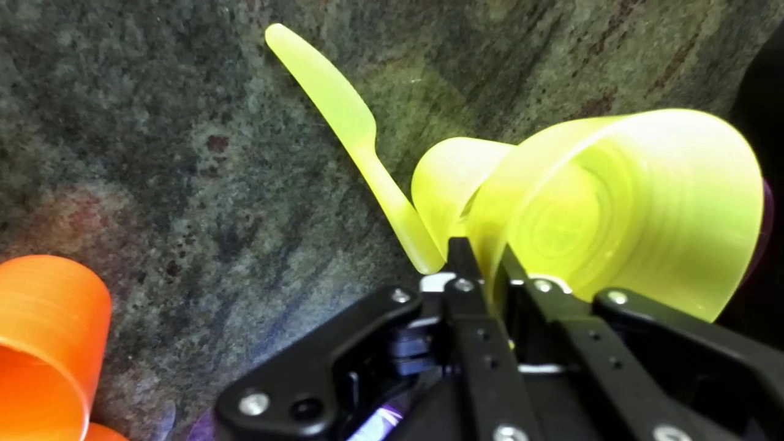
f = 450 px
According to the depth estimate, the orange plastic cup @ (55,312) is 183 millimetres from the camera.
